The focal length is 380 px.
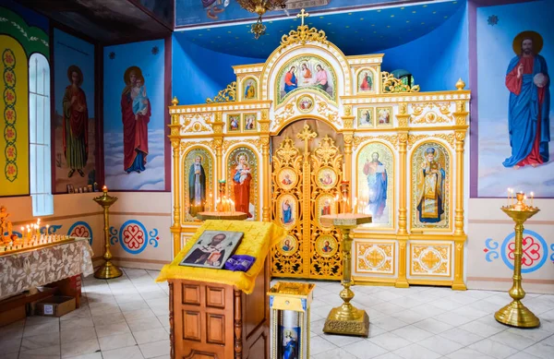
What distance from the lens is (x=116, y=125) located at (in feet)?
27.6

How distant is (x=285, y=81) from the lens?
290 inches

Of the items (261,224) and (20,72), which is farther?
(20,72)

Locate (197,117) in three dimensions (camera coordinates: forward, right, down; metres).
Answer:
(7.83, -1.63, -1.26)

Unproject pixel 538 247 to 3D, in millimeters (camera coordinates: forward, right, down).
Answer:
(6477, 4418, 1153)

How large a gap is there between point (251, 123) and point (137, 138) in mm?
2611

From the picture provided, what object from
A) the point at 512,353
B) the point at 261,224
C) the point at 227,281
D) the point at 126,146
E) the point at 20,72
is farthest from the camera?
the point at 126,146

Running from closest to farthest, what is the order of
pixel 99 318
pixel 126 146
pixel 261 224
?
1. pixel 261 224
2. pixel 99 318
3. pixel 126 146

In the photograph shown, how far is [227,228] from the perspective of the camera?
3.47 meters

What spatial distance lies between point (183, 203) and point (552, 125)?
6.88 meters

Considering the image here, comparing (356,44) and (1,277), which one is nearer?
(1,277)

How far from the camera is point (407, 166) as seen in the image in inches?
273

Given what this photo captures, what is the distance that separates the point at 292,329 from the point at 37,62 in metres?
7.04

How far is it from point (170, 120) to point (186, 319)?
18.9ft

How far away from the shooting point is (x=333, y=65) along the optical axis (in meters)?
7.11

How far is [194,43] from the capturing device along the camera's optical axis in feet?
28.3

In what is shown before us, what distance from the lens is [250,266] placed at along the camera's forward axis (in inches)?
117

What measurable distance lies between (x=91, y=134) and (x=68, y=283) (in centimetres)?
370

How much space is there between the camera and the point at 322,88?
721cm

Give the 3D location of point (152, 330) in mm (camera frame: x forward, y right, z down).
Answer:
(4918, -1591, 1941)

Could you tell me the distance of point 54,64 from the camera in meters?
7.40

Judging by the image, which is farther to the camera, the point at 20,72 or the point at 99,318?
the point at 20,72

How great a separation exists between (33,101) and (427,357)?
7658 mm
